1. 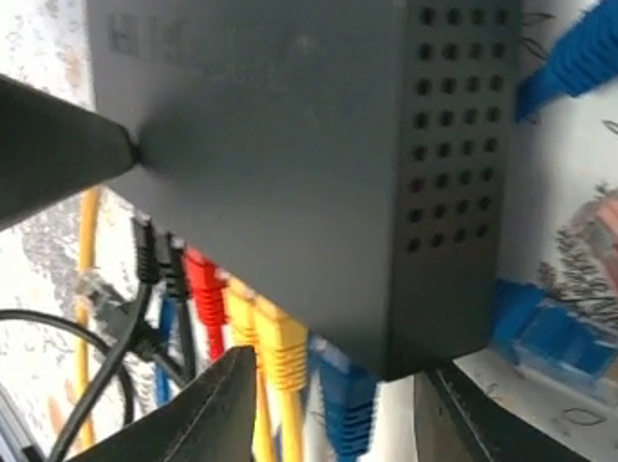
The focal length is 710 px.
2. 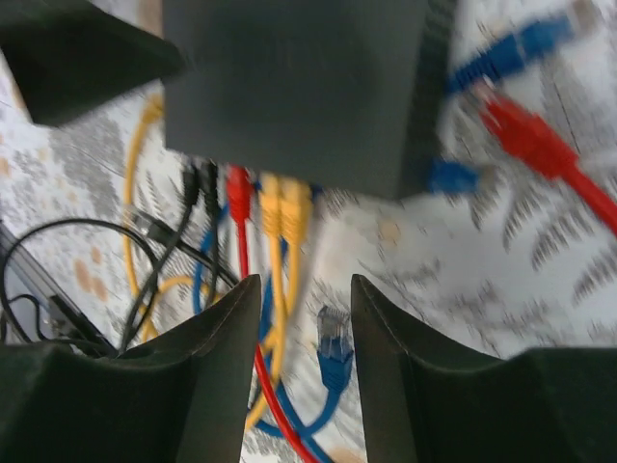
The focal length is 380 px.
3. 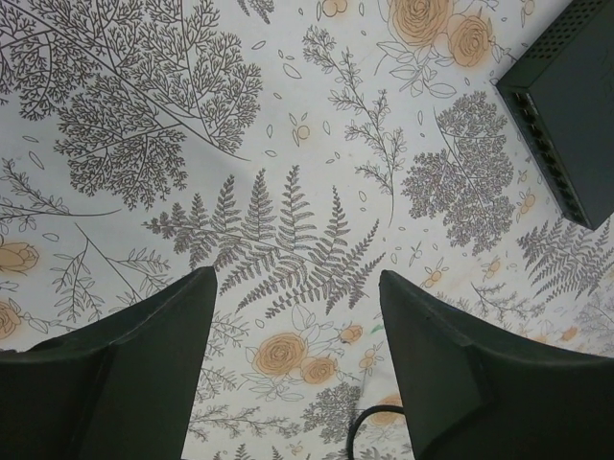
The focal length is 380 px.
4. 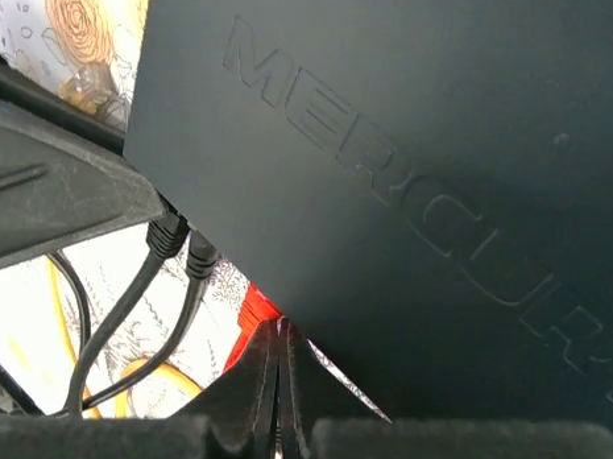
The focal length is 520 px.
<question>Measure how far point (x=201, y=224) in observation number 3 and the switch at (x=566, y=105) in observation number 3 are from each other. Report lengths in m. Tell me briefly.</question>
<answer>About 0.236 m, straight-line.</answer>
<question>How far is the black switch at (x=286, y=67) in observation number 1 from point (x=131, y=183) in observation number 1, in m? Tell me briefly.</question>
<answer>About 0.098 m.</answer>
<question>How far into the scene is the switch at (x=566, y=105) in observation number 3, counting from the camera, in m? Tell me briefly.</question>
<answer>Looks like 0.233 m.</answer>
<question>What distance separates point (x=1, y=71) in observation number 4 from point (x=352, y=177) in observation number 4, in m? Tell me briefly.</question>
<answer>Straight line: 0.135 m.</answer>
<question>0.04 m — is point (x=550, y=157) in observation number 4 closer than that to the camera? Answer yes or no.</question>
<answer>no</answer>
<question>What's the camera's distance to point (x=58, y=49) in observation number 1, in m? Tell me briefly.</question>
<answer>About 0.325 m.</answer>
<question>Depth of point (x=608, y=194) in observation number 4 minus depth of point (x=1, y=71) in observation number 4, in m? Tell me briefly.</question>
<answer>Roughly -0.094 m.</answer>
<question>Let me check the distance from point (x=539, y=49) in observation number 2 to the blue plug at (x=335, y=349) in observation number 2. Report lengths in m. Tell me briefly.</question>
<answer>Estimated: 0.164 m.</answer>
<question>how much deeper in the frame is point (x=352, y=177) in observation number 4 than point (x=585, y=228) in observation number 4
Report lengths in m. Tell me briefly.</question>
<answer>0.021 m.</answer>
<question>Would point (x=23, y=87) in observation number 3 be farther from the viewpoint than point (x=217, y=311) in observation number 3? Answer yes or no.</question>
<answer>no</answer>
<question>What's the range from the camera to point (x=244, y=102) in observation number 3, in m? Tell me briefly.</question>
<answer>Maybe 0.192 m.</answer>
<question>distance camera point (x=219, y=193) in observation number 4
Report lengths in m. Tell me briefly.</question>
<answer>Looks like 0.123 m.</answer>
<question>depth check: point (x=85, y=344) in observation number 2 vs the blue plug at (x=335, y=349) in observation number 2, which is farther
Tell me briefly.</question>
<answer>That's point (x=85, y=344) in observation number 2.</answer>
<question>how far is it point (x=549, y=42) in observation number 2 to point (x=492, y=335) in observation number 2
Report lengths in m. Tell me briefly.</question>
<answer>The distance is about 0.113 m.</answer>
